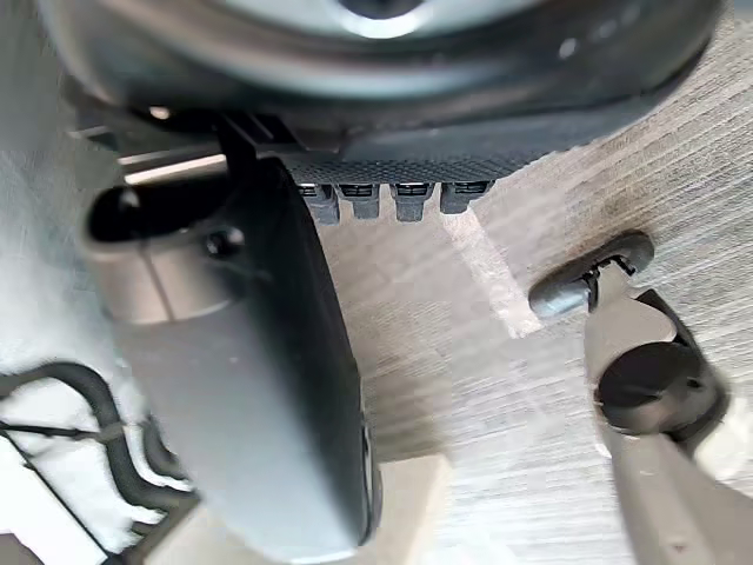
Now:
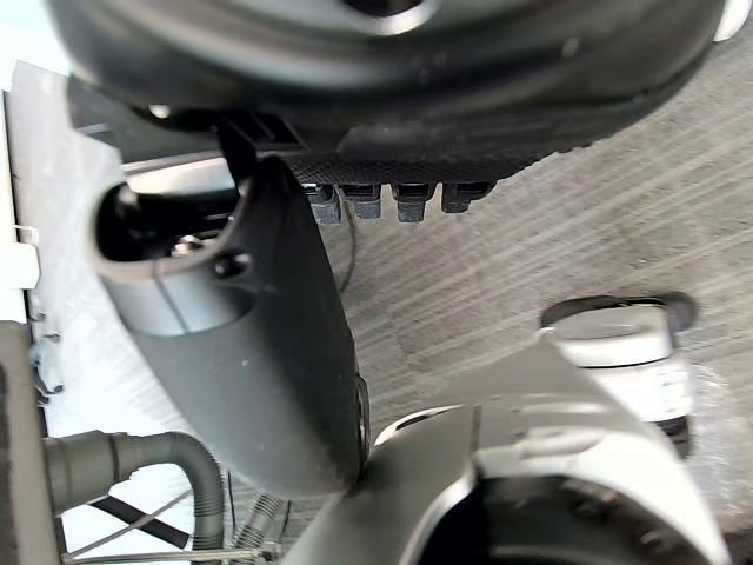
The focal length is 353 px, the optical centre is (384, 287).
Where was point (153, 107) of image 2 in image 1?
on the gripper
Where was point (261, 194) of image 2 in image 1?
on the gripper
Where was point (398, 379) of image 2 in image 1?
hidden
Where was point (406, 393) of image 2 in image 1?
hidden
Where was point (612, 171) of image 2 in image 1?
hidden
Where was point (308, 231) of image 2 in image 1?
on the gripper
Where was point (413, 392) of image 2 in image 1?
hidden
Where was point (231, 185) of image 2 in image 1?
moved
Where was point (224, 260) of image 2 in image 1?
on the gripper
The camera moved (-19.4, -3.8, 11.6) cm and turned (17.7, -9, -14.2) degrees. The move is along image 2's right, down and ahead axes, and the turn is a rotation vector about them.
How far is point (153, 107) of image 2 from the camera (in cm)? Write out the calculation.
In image 1: it moves with the camera, so can't triangulate
Depth ≈ 4.5 cm
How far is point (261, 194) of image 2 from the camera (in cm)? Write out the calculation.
In image 1: it moves with the camera, so can't triangulate
Depth ≈ 5.1 cm
